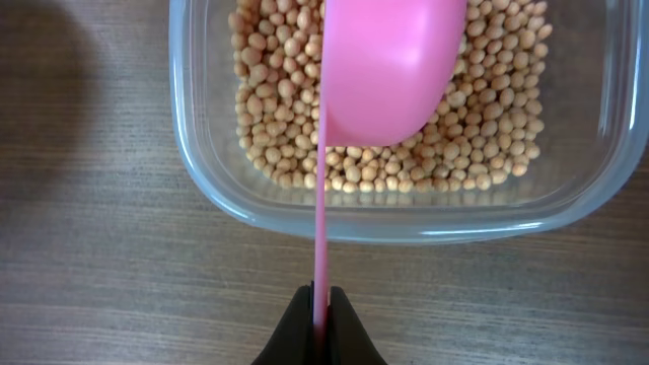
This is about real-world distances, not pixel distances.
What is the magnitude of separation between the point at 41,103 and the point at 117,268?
104 millimetres

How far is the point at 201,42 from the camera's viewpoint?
0.113 m

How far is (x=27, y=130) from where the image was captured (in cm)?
18.8

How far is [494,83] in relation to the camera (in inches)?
5.75

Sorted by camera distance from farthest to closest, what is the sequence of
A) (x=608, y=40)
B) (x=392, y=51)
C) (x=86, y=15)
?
(x=86, y=15) > (x=608, y=40) > (x=392, y=51)

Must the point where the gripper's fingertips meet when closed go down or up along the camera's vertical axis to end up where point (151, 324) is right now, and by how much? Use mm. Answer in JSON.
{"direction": "down", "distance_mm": 51}

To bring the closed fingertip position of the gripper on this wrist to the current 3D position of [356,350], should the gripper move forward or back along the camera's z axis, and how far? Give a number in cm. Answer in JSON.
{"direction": "back", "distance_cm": 3.5}

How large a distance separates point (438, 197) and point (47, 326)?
0.239 meters

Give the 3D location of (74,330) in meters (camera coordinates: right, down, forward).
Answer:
(-0.150, 0.090, 0.198)

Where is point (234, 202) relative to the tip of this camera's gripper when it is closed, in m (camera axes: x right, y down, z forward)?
(-0.030, -0.028, 0.019)

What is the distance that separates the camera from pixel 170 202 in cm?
19.0

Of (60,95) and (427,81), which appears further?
(60,95)

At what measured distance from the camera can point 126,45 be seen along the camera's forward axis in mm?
183

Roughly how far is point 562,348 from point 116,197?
0.275 metres

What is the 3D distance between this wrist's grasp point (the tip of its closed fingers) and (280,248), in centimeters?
9.8

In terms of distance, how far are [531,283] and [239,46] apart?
200 mm

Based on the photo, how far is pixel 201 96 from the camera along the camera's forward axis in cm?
11.4

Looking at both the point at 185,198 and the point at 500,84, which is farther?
the point at 185,198

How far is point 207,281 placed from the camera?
193 mm

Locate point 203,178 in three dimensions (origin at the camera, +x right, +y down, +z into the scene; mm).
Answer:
(-41, -1, 113)

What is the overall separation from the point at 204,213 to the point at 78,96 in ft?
0.321

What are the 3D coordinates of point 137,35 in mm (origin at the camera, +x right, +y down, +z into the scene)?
(-103, -82, 182)

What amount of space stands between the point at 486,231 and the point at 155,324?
19.0 centimetres

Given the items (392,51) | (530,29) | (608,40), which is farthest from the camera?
(530,29)

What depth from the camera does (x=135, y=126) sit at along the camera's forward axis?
0.612ft

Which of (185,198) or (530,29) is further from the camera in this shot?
(185,198)

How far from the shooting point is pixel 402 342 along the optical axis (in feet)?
0.631
